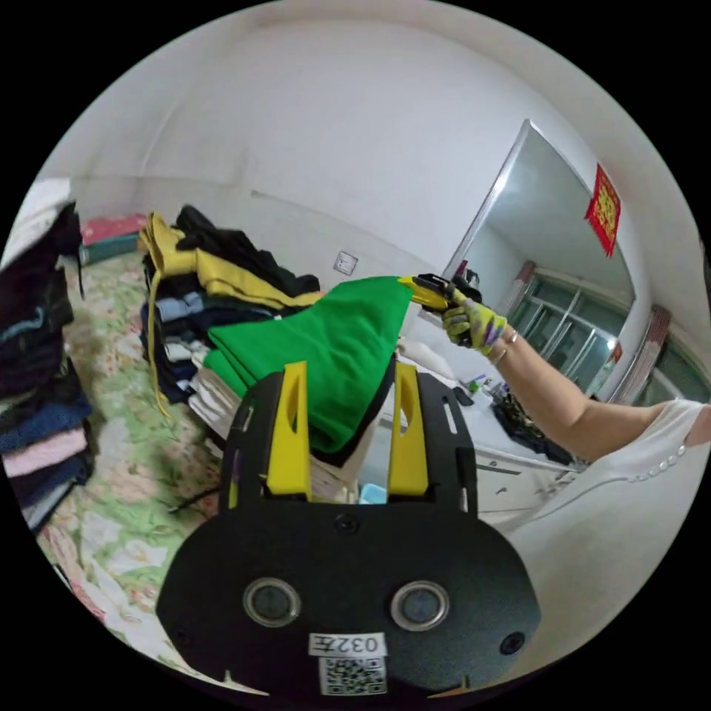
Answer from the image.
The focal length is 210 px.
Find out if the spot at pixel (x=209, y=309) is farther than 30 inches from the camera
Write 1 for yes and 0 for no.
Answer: 0
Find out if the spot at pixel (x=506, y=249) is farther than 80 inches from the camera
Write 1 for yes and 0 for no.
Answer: 1
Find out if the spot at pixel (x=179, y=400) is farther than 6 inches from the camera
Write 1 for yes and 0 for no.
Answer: 1
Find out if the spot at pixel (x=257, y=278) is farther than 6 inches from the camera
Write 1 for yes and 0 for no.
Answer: 1
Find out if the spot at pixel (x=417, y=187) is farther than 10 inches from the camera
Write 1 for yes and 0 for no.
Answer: 1
